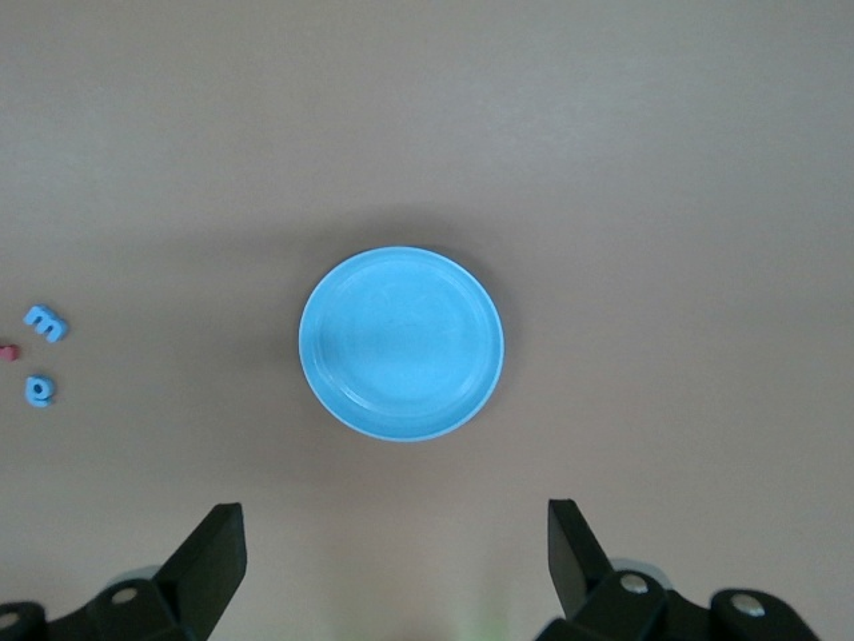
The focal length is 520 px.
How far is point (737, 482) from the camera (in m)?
0.55
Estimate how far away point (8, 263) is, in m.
0.51
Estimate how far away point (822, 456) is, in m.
0.54
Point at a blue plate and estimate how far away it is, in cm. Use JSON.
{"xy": [402, 342], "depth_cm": 51.6}
